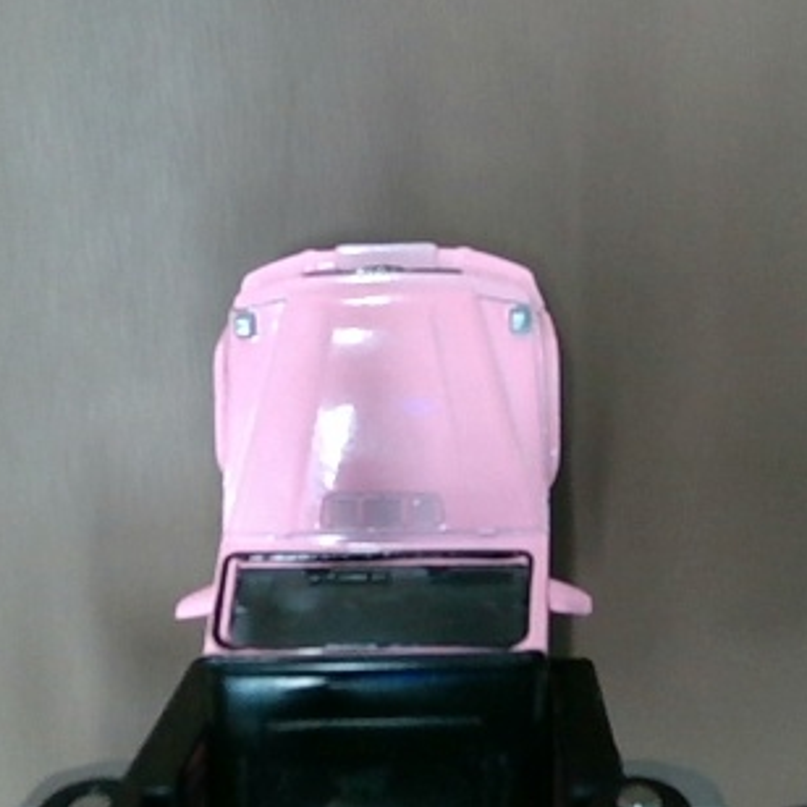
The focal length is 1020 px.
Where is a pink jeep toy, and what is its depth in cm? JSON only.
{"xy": [383, 373], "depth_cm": 14.1}
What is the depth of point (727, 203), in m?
0.17
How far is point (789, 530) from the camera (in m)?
0.17
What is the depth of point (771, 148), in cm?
16.8
